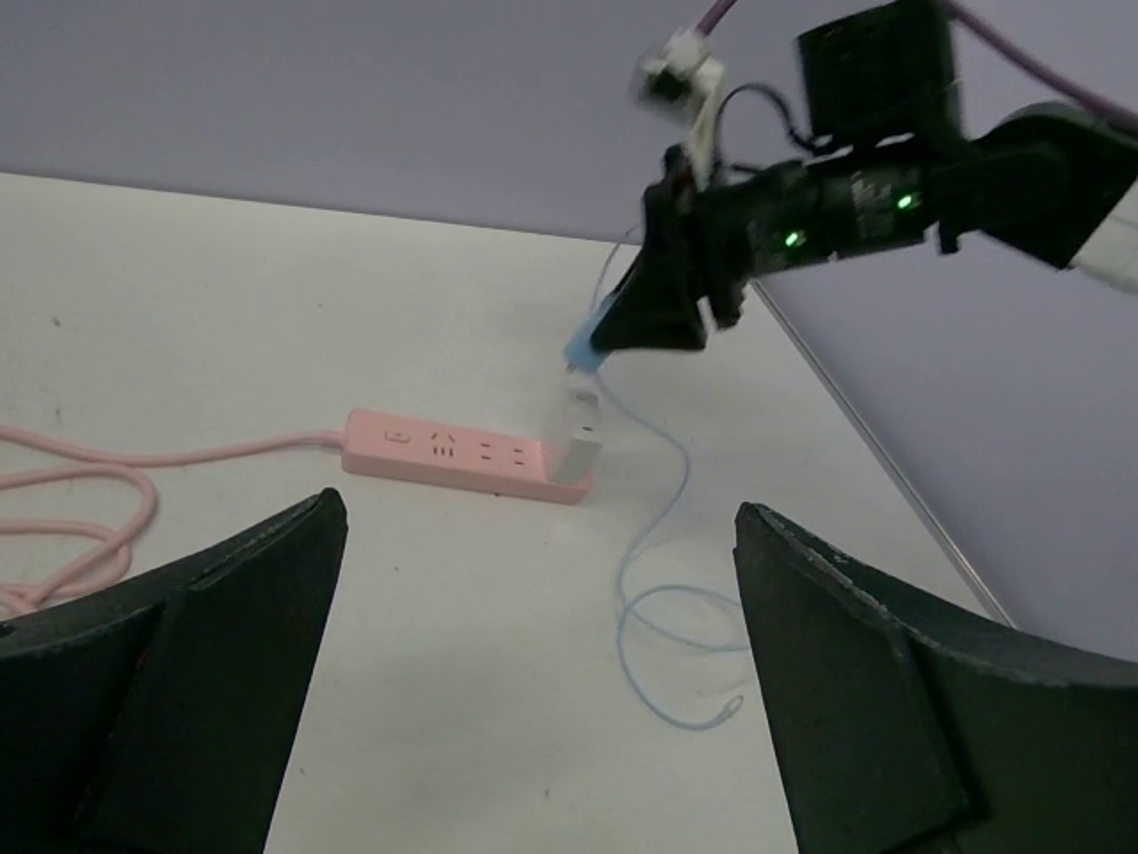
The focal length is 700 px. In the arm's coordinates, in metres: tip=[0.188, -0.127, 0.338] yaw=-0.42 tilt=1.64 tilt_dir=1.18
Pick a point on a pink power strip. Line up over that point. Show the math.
Pink power strip: at (384, 445)
Where the gripper would land: below the image
Error right in the image ~ -0.015 m
Error up in the image ~ 0.267 m
Image right, in the arm's axes = (cos(yaw), sin(yaw)) = (cos(-0.42), sin(-0.42)) = (0.913, -0.408)
Image up, in the arm's axes = (-sin(yaw), cos(yaw)) = (0.408, 0.913)
Move = error right * image right + error up * image up = -0.015 * (0.913, -0.408) + 0.267 * (0.408, 0.913) = (0.095, 0.250) m
New position = tip + move = (0.188, -0.127) + (0.095, 0.250) = (0.283, 0.123) m
Distance to move = sqrt(0.095**2 + 0.250**2) = 0.267 m
Already lined up (within 0.02 m)? 0.267 >= 0.02, so no
